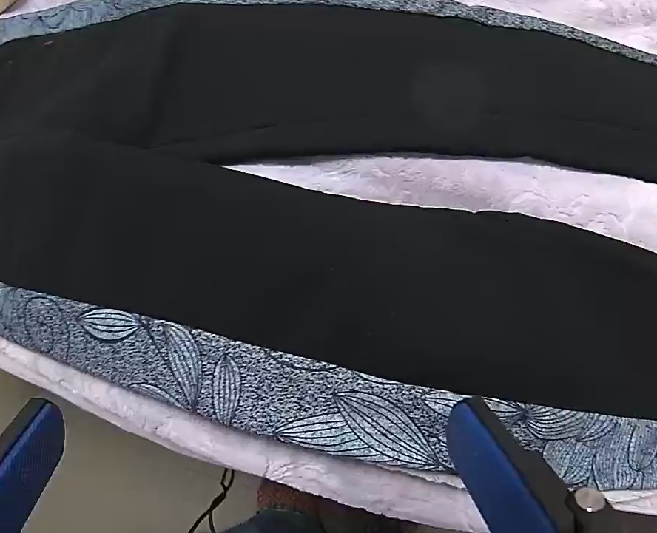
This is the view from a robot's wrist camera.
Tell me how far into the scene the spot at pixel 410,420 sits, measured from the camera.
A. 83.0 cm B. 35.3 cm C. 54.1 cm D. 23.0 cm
D
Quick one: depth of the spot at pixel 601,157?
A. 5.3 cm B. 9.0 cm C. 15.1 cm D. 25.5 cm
D
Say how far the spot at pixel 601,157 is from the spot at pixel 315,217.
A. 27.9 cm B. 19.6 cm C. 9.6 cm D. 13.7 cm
B
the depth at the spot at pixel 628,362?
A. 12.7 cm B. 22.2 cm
B
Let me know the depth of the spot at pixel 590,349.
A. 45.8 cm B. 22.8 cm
B
